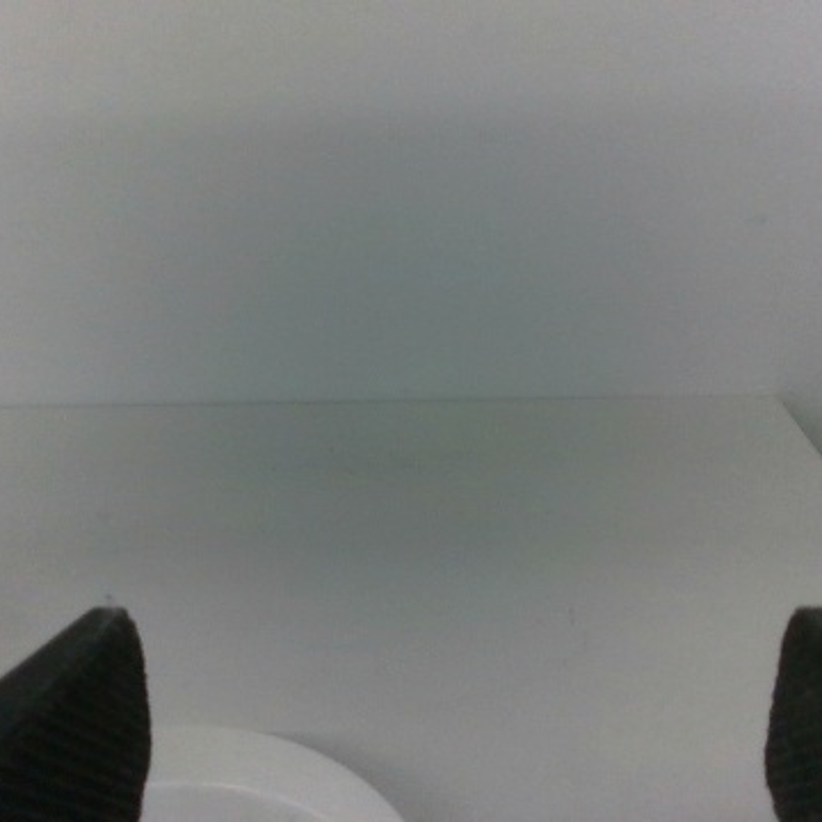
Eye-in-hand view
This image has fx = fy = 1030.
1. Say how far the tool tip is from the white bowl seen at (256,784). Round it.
11 inches.
